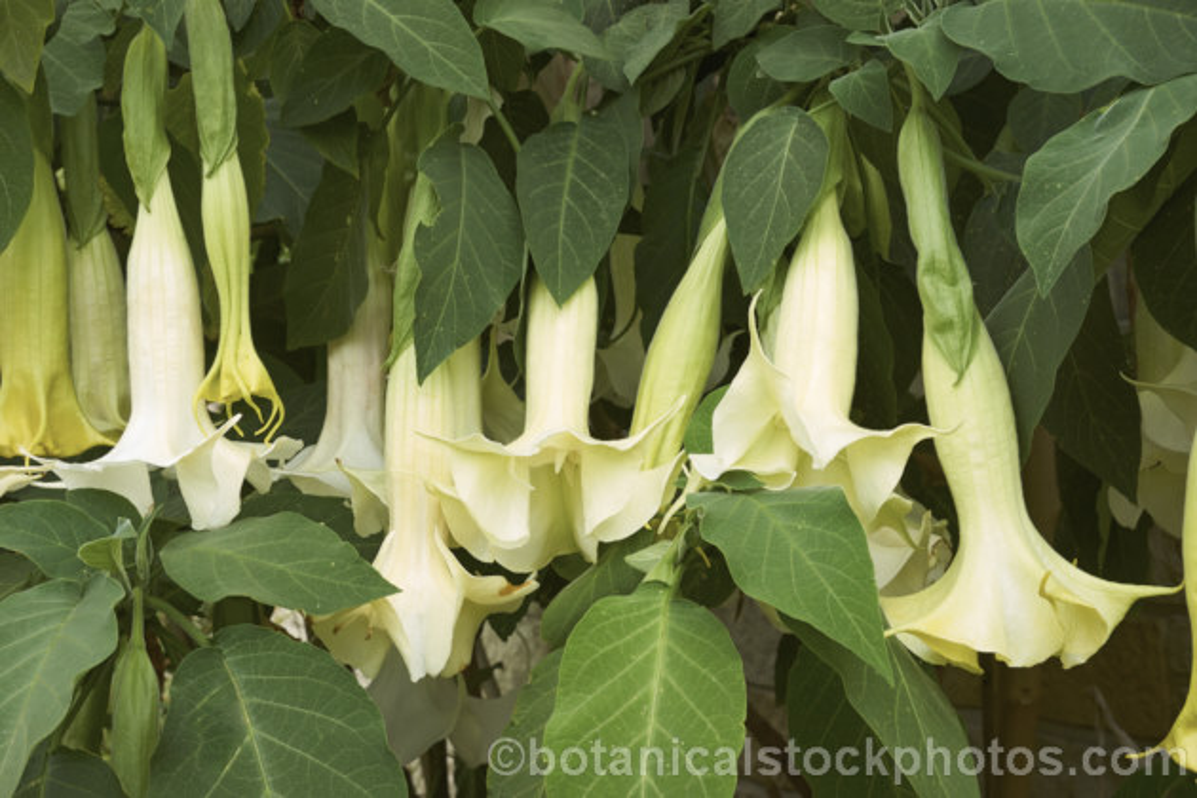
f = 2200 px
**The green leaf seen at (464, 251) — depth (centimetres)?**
Depth: 111.6 centimetres.

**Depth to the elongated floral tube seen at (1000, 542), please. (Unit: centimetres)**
Somewhere near 103.9 centimetres.

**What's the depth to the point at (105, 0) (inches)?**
Roughly 45.2 inches from the viewpoint.

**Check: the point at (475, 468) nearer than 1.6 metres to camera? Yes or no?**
yes

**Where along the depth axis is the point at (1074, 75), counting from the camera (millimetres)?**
I'd estimate 1022 millimetres.

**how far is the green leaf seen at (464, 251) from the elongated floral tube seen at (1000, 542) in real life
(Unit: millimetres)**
Roughly 304 millimetres.

